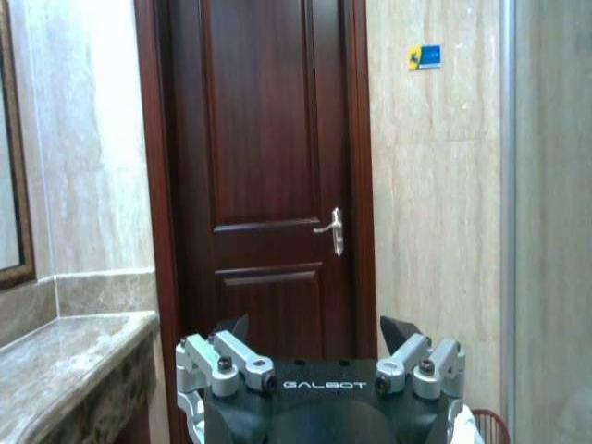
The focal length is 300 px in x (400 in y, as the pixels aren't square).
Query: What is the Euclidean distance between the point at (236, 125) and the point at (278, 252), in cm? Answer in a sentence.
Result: The distance separating the point at (236, 125) and the point at (278, 252) is roughly 41.7 cm.
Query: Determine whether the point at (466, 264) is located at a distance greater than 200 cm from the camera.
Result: No.
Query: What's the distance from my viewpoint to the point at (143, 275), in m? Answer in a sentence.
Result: The distance from the camera to the point at (143, 275) is 1.105 m.
